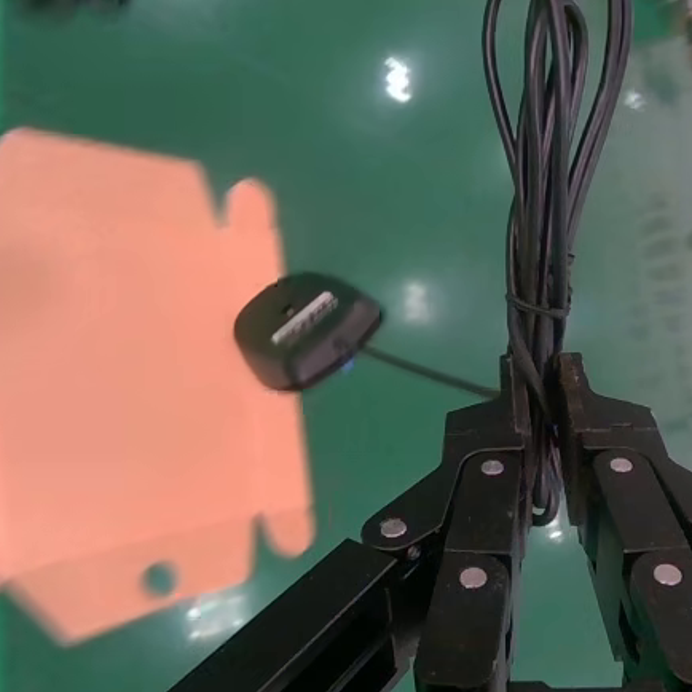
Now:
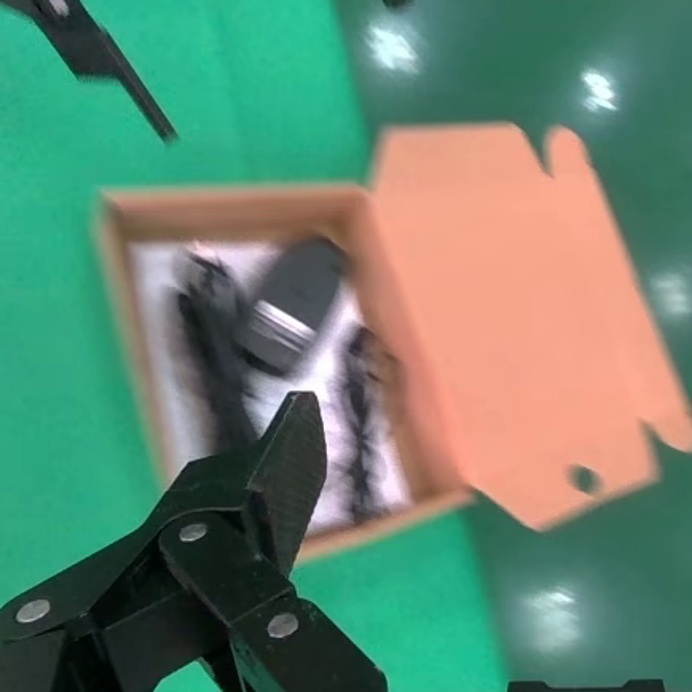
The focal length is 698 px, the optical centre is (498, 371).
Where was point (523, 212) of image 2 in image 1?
[173, 261]
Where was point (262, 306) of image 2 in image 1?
out of view
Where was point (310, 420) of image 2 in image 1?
on the gripper
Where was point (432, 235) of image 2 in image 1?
[32, 270]
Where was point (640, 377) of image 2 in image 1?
[269, 466]
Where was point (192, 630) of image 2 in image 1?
on the gripper
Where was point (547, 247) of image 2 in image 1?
[193, 307]
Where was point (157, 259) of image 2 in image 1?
out of view
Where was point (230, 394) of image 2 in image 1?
out of view
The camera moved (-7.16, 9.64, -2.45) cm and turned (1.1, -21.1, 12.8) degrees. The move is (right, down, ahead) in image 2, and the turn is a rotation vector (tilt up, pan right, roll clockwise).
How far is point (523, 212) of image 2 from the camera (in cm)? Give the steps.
In image 1: (173, 261)
Lens distortion: small
Without the rotation = (173, 261) rotated by (-1.1, 21.1, -12.8) degrees = (436, 325)
Shift in y = 325 - 212 = 113 px
Pixels from centre = 325 - 371 = -46 px
Depth = (focal length * move down - pixels from centre * move ahead) / shift = (698 * 9.64 - (-46) * (-2.45)) / 113 = (6728.72 - 112.7) / 113 = 6616.02 / 113 = 58.5 cm
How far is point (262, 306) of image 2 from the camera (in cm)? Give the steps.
In image 1: out of view, so can't triangulate
Estimated depth ≈ 47.1 cm
